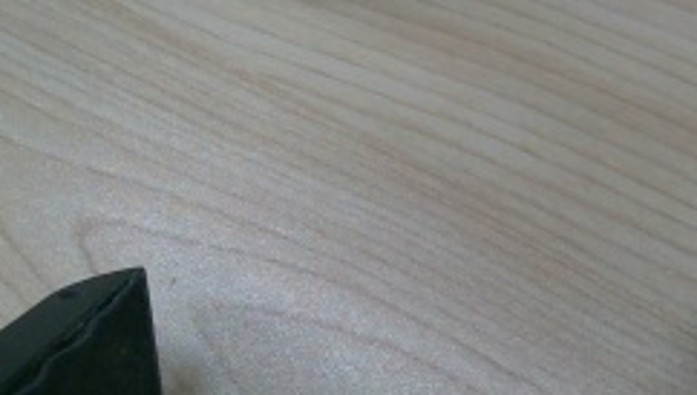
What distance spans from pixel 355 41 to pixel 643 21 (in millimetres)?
60

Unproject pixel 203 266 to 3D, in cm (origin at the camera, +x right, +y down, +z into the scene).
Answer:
(-2.4, 1.2, 10.6)

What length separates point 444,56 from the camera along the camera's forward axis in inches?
4.99

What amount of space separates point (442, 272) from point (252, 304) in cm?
3.1

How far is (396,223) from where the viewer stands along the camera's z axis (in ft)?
0.353

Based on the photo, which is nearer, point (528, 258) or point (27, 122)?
point (528, 258)

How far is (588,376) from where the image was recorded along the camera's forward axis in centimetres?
9.0

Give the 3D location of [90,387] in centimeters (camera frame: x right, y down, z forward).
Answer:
(-2.8, 2.1, 7.0)

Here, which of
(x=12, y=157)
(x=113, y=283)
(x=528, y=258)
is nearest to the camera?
(x=113, y=283)

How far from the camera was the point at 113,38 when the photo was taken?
0.136 metres

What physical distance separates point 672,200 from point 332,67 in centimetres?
6.9

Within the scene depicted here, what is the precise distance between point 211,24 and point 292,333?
71mm

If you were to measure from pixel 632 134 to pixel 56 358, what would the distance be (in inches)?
3.92

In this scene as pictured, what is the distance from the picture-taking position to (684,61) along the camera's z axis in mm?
121

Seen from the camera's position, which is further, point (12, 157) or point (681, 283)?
point (12, 157)

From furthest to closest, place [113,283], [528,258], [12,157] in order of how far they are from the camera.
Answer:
[12,157] → [528,258] → [113,283]

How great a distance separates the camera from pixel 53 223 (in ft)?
0.373

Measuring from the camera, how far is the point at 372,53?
0.129m

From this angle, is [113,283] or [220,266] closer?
[113,283]

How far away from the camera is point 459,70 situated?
124 millimetres

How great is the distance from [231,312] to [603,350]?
0.194 ft

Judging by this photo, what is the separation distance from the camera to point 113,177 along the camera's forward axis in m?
0.118

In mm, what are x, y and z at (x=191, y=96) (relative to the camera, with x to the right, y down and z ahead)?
(-30, -19, 127)
